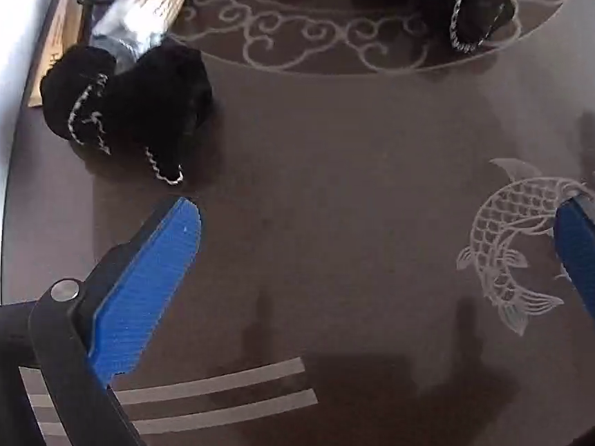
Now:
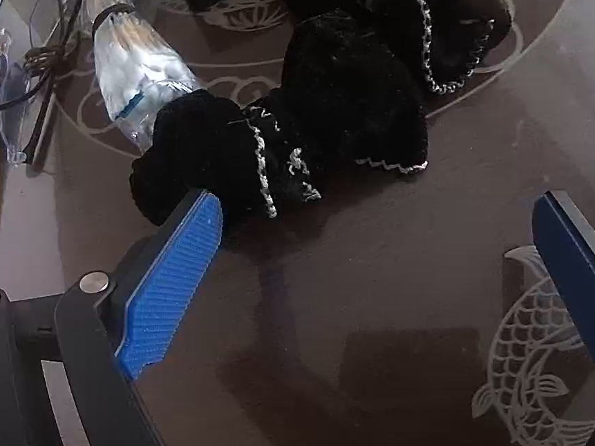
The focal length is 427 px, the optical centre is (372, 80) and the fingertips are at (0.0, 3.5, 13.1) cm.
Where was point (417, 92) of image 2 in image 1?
[439, 47]
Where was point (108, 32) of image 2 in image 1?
out of view
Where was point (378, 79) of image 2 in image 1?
[412, 35]
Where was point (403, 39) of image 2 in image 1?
[432, 12]
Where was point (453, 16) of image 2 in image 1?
out of view
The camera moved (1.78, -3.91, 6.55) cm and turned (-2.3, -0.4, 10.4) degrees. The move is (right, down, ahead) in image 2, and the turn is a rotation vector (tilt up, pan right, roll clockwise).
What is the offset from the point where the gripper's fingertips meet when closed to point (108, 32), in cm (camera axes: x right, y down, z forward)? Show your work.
In image 1: out of view, so can't triangulate
Estimated depth ≈ 16.9 cm
Right of the camera ≈ -12.1 cm
Down from the camera ≈ -2.2 cm
Offset = (right, down, depth) − fingertips = (-12.1, -2.2, 16.9) − (0.0, 3.5, 13.1) = (-12.1, -5.7, 3.8) cm
Is that point where the fingertips would close? no
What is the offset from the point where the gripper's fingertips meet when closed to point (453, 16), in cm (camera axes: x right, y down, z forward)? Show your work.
In image 1: out of view, so can't triangulate
Estimated depth ≈ 15.5 cm
Right of the camera = (x − centre x) × depth / focal length = (453 − 372) × 15.5 / 427 = 2.9 cm
Down from the camera = (y − centre y) × depth / focal length = (16 − 80) × 15.5 / 427 = -2.3 cm
Offset = (right, down, depth) − fingertips = (2.9, -2.3, 15.5) − (0.0, 3.5, 13.1) = (2.9, -5.8, 2.4) cm
Is that point where the fingertips would close? no
